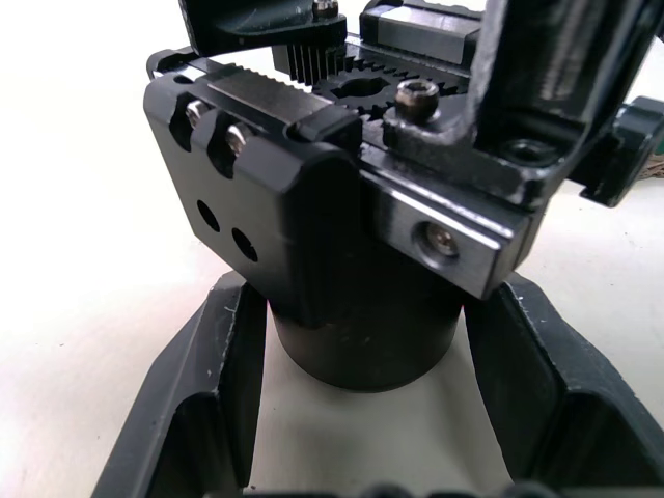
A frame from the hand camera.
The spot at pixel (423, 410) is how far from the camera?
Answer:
~90 mm
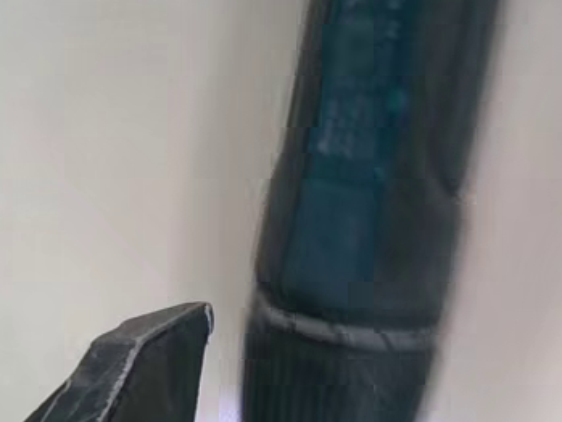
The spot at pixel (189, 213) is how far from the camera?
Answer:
~130 mm
